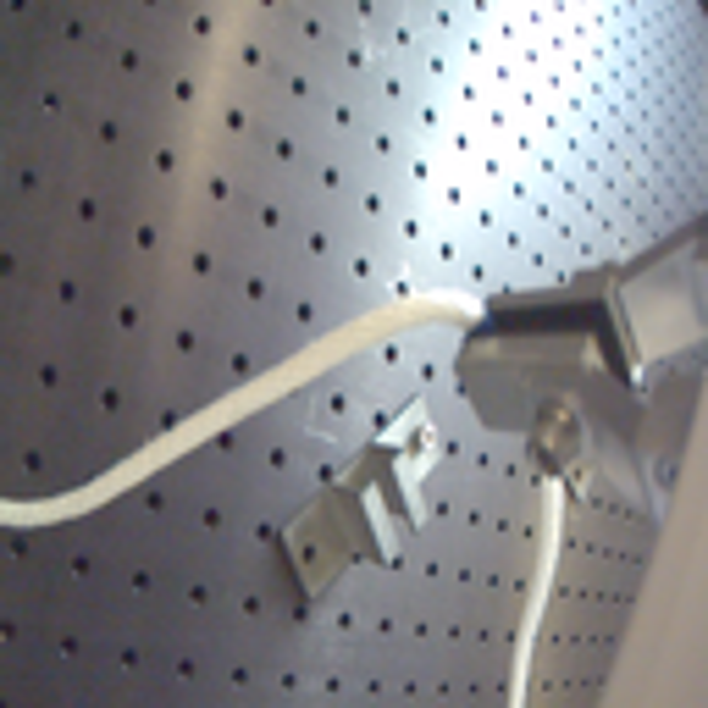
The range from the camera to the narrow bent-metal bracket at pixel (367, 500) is 233 millimeters.
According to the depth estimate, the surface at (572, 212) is 364 millimeters from the camera.
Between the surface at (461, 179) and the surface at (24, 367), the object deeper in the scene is the surface at (461, 179).
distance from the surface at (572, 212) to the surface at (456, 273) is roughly 117 millimeters
